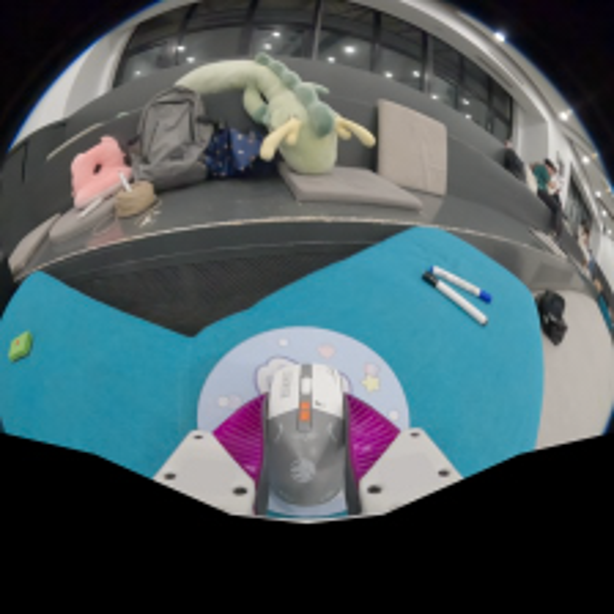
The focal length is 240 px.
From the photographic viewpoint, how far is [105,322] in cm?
25.3

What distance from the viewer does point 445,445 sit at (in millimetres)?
181

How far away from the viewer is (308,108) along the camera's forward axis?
1.845ft

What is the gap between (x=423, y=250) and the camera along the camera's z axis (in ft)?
1.61

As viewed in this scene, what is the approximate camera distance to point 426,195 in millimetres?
993

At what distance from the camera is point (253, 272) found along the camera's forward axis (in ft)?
1.95

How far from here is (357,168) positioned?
102.6cm

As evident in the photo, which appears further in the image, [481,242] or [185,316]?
[481,242]

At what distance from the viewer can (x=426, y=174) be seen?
1.01 metres

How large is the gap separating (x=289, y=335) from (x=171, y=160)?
0.80 meters

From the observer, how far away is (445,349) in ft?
0.91

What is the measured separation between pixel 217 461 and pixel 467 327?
1.219 feet

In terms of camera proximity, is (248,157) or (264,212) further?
(248,157)

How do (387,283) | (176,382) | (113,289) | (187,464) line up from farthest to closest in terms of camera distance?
(113,289) → (387,283) → (176,382) → (187,464)

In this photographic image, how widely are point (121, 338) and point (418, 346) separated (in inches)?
15.02

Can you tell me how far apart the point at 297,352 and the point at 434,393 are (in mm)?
161

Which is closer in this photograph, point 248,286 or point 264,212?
point 264,212

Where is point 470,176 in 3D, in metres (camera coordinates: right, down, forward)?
(1.101, -0.874, 1.150)

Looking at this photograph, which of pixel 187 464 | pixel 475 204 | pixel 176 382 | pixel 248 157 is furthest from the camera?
pixel 475 204

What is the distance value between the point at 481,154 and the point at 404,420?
1.81 m

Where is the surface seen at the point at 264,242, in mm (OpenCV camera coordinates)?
(-102, -151, 553)

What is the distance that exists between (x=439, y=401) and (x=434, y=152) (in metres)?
1.29

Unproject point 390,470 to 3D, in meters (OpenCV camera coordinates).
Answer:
(0.031, 0.062, 0.071)
